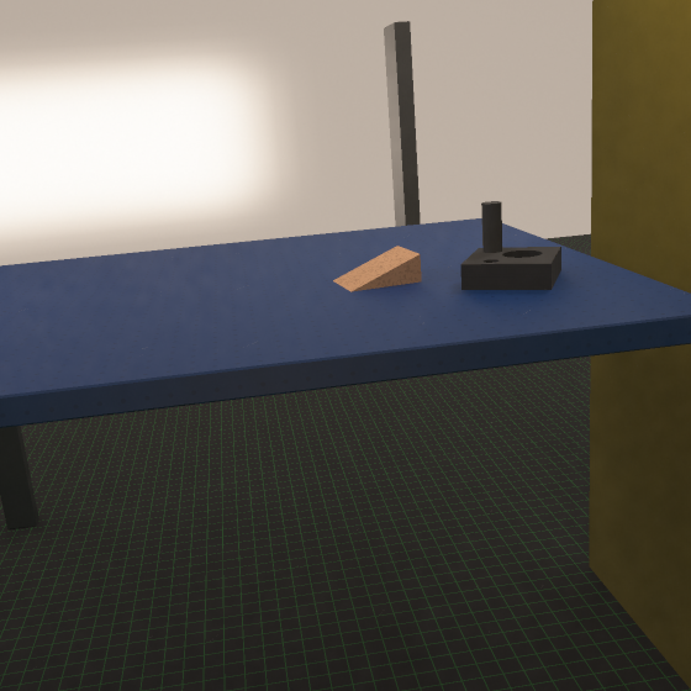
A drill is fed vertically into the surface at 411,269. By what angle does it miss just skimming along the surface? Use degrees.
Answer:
0 deg
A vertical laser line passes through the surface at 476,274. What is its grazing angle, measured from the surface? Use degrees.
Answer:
0 deg
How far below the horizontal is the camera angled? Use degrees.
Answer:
16 deg
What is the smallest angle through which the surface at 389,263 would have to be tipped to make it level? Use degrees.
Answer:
20 deg
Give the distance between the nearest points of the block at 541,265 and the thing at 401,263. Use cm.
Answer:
6.1 cm
